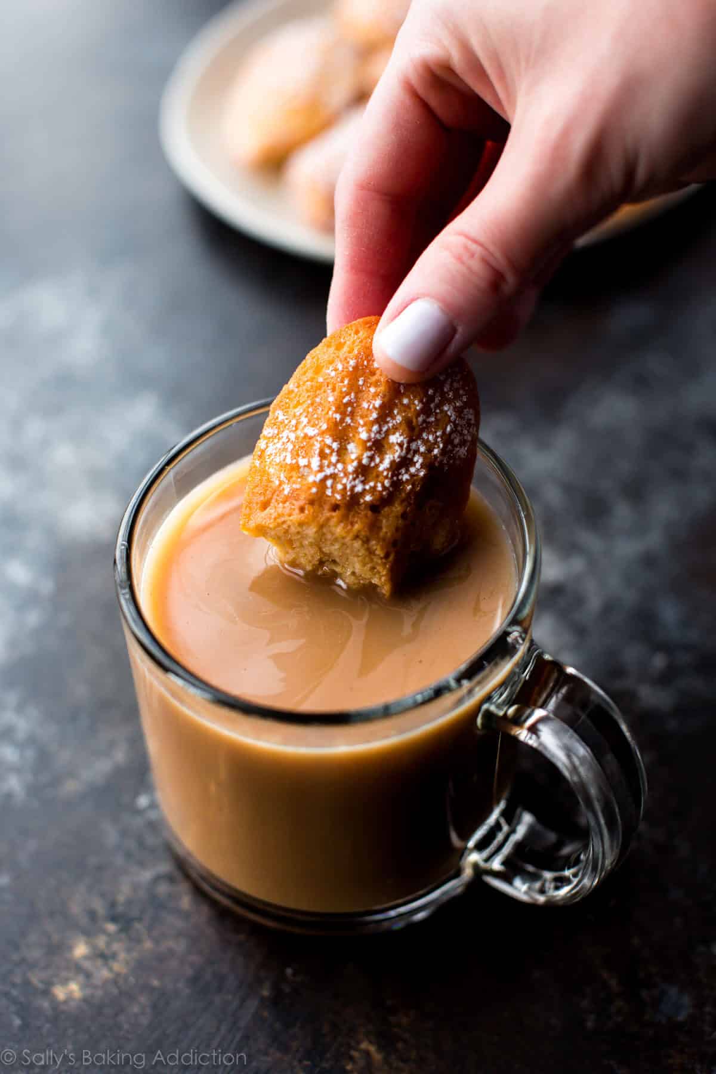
In this image, the depth of the clear glass mug at column 381, row 766 is roughly 323mm.
Looking through the camera, the mug rim at column 314, row 716 is about 304mm away.
The segment joining the mug rim at column 314, row 716 and the clear glass mug at column 381, row 766 has a length of 25mm.
